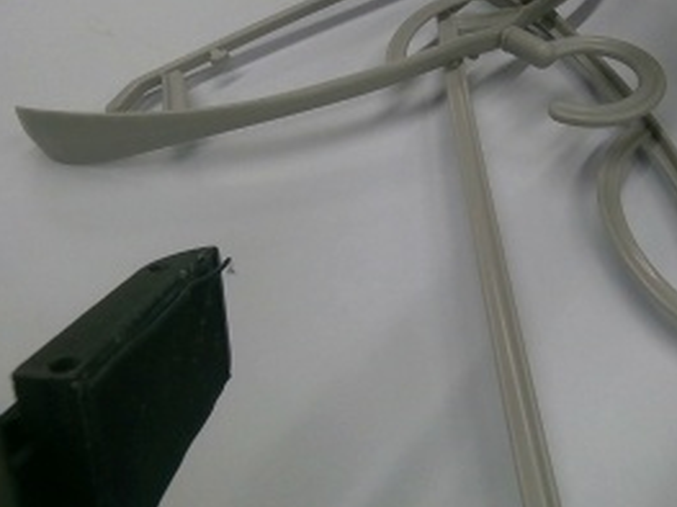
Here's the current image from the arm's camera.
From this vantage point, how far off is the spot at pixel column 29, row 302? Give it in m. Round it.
0.23 metres.
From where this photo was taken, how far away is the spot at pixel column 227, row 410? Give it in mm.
195 millimetres.
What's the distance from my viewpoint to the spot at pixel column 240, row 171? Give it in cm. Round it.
26 centimetres.
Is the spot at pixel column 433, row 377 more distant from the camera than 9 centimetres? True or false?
True.
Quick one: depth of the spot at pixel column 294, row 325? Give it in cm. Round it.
21 centimetres.
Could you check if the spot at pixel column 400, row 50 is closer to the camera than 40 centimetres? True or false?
True.
